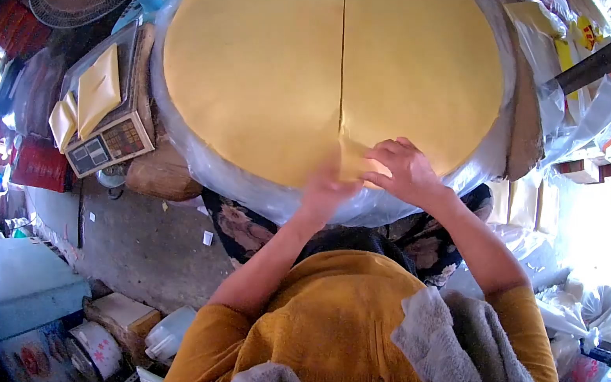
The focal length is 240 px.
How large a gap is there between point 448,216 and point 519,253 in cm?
73.9

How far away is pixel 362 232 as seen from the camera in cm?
48.8

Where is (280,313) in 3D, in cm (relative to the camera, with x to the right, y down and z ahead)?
(-3.1, 14.5, 25.9)

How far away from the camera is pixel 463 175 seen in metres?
0.407

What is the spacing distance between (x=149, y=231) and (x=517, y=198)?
141.9cm

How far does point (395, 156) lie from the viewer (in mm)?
322

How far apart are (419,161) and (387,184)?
0.059 metres

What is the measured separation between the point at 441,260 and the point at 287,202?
1.176 ft

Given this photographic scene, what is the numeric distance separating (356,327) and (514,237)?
2.522 ft

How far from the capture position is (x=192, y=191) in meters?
0.466

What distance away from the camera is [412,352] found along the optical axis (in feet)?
0.587

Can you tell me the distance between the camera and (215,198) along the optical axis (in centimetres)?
48.7

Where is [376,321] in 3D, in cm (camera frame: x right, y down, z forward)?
(8.2, 15.8, 25.2)

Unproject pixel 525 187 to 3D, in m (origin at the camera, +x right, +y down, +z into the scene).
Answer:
(0.730, -0.003, 0.556)

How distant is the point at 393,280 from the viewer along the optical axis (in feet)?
1.070

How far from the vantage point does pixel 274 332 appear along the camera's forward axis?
0.229m

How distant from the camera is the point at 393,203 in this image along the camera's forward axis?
462 mm
